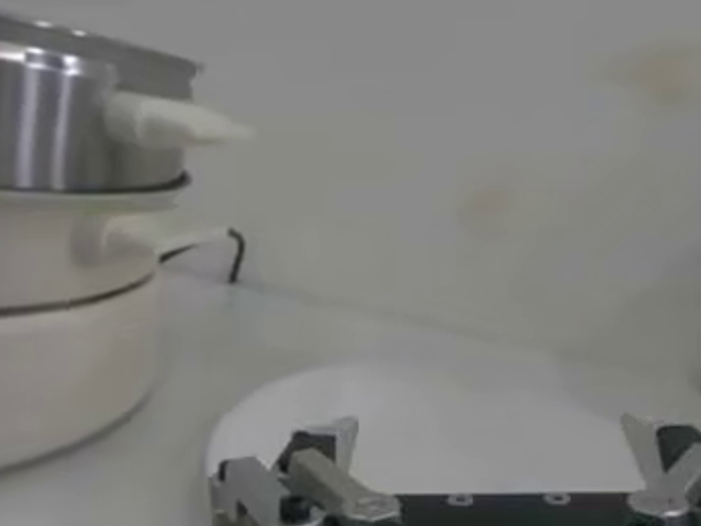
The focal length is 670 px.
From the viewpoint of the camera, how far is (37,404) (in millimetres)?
360

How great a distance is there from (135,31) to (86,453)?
1.631ft

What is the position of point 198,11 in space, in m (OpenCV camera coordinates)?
(-0.154, -0.262, 0.739)

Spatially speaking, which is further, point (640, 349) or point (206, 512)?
point (640, 349)

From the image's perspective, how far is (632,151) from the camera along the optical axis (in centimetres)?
68.1

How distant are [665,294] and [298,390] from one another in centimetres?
45.9

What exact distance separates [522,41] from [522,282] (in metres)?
0.254

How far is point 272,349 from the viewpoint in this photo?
23.50 inches

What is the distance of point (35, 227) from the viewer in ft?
1.092

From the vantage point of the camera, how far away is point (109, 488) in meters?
0.372

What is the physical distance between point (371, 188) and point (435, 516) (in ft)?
1.917

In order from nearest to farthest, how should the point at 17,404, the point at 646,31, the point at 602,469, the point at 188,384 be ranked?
the point at 17,404 → the point at 602,469 → the point at 188,384 → the point at 646,31

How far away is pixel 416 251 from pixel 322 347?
0.565ft

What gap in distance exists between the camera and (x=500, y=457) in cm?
45.0

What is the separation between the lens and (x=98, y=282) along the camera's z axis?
0.372 metres

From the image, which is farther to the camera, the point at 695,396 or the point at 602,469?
the point at 695,396

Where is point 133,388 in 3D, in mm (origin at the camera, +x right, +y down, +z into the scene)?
(-128, 75, 427)

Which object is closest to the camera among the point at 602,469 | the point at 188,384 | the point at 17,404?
the point at 17,404

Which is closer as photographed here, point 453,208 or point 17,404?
point 17,404

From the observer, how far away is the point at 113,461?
0.396 metres

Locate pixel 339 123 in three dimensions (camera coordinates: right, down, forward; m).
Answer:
(-0.009, -0.146, 0.719)

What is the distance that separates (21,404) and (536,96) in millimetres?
541

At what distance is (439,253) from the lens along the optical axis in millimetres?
730
